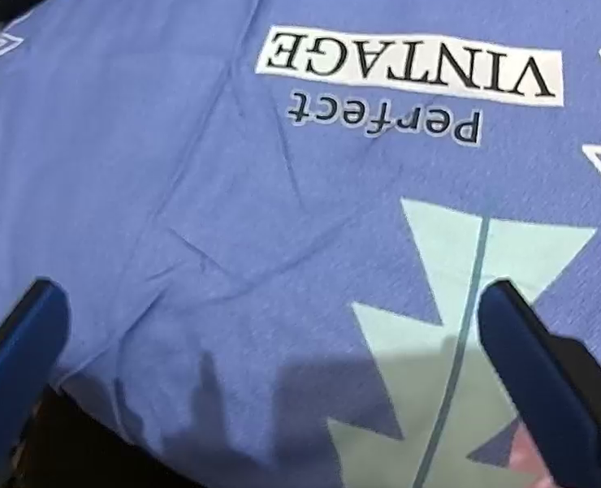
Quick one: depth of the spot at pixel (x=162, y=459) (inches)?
9.5 inches
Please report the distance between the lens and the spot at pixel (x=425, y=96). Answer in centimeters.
23.6 centimeters
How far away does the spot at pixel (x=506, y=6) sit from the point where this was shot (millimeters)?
234 millimeters
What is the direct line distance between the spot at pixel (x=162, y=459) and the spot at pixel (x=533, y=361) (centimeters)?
21.2 centimeters
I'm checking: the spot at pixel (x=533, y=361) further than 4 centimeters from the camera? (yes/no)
Yes
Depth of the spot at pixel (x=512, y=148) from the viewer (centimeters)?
21.3 centimeters
